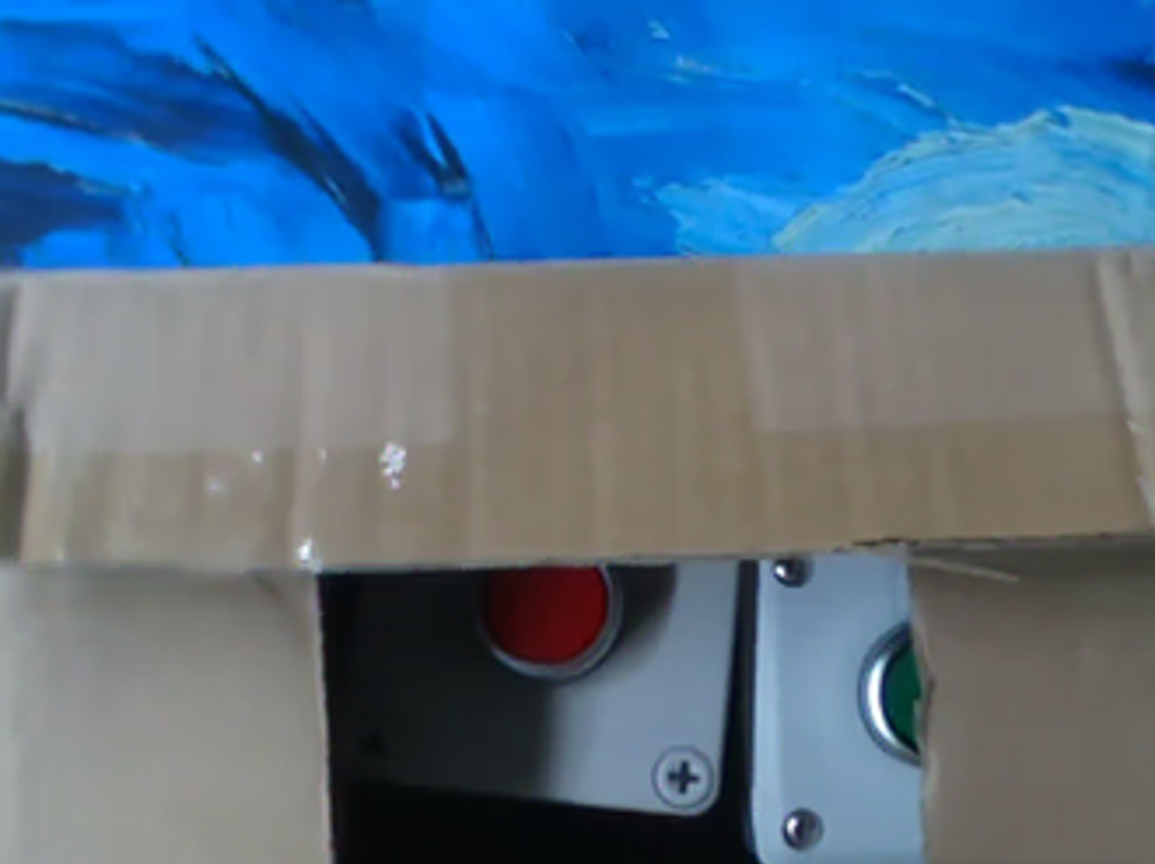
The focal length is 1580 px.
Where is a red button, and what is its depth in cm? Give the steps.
Position in the image: (554, 613)
Opposite edges: (481, 624), (621, 624)
Size in the image = 621 − 481 = 140 px
Physical size ≈ 2.6 cm
Distance = focal length × physical size ÷ size in the image = 1580 × 2.6 ÷ 140 = 29.3 cm
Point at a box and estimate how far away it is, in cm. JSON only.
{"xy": [614, 400], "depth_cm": 24.3}
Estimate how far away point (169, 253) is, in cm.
39.5
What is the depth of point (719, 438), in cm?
24.1
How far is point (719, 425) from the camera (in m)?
0.242
